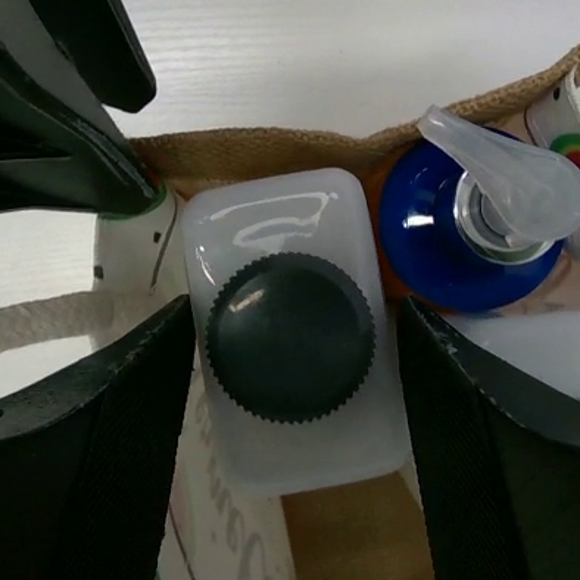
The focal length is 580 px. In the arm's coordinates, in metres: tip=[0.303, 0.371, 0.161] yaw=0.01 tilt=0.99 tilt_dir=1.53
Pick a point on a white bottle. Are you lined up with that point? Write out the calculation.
White bottle: pixel (299, 365)
Where the gripper would land if lowered straight down: (293, 309)
Gap right in the image ~ 0.000 m
Gap up in the image ~ -0.010 m
Image right, in the arm's axes = (cos(yaw), sin(yaw)) = (cos(0.01), sin(0.01)) = (1.000, 0.010)
Image up, in the arm's axes = (-sin(yaw), cos(yaw)) = (-0.010, 1.000)
Move = gap right * image right + gap up * image up = 0.000 * (1.000, 0.010) + (-0.010) * (-0.010, 1.000) = (0.000, -0.010) m
Goal = tip + move = (0.303, 0.371) + (0.000, -0.010) = (0.303, 0.361) m
Distance to move = sqrt(0.000**2 + (-0.010)**2) = 0.010 m
Lined up (within 0.02 m)? 0.010 < 0.02, so yes
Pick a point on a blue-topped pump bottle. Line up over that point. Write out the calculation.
Blue-topped pump bottle: pixel (479, 208)
Where the gripper would land if lowered straight down: (293, 309)
Gap right in the image ~ 0.043 m
Gap up in the image ~ 0.025 m
Image right, in the arm's axes = (cos(yaw), sin(yaw)) = (cos(0.01), sin(0.01)) = (1.000, 0.010)
Image up, in the arm's axes = (-sin(yaw), cos(yaw)) = (-0.010, 1.000)
Move = gap right * image right + gap up * image up = 0.043 * (1.000, 0.010) + 0.025 * (-0.010, 1.000) = (0.043, 0.025) m
Goal = tip + move = (0.303, 0.371) + (0.043, 0.025) = (0.346, 0.396) m
Distance to move = sqrt(0.043**2 + 0.025**2) = 0.050 m
Lined up to begin with (within 0.02 m)? 0.050 >= 0.02, so no
